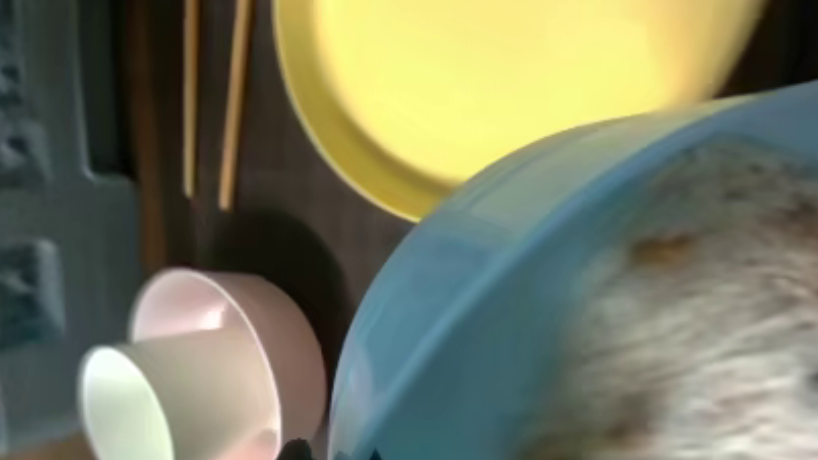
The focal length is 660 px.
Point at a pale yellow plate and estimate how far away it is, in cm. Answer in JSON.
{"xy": [499, 13], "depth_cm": 23.9}
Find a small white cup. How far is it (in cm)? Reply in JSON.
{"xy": [180, 397], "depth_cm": 29.0}
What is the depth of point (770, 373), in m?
0.129
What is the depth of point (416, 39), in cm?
26.4
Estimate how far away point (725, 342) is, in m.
0.128
